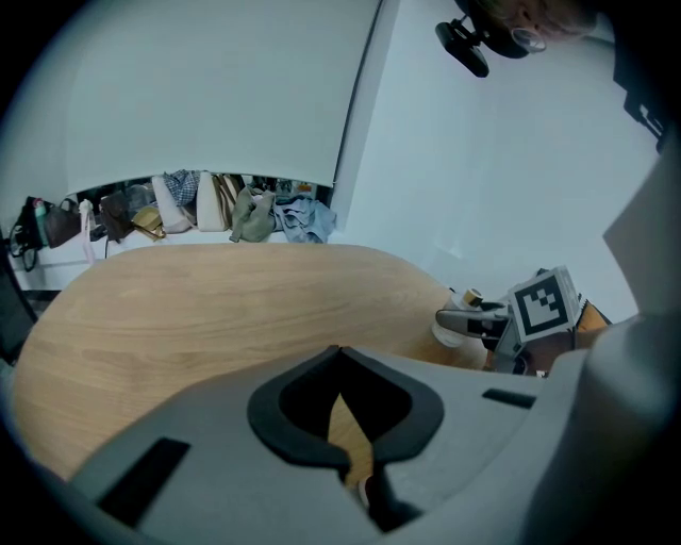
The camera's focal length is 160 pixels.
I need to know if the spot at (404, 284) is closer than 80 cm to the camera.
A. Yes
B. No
A
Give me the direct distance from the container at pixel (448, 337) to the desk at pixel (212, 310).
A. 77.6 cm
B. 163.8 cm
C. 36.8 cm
C
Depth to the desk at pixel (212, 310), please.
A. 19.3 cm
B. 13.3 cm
A
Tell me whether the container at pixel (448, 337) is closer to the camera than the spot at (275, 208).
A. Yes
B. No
A
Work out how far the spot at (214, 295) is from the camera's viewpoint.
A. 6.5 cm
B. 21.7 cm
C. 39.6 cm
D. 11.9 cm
B
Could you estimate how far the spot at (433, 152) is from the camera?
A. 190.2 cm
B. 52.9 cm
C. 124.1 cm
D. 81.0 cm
D
